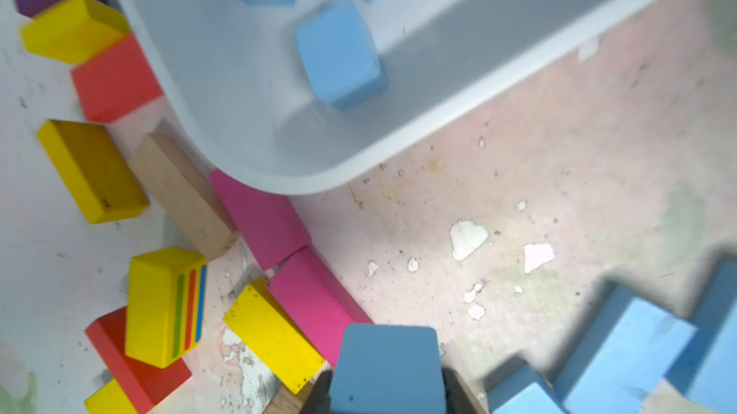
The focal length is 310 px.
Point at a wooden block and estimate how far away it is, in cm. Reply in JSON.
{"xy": [163, 167], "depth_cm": 18.5}
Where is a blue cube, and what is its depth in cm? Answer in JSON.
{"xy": [634, 340], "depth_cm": 14.2}
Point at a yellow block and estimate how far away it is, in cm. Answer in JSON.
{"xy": [90, 163], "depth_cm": 18.5}
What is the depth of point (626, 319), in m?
0.141
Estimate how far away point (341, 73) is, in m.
0.137
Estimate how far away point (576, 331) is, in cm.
15.9
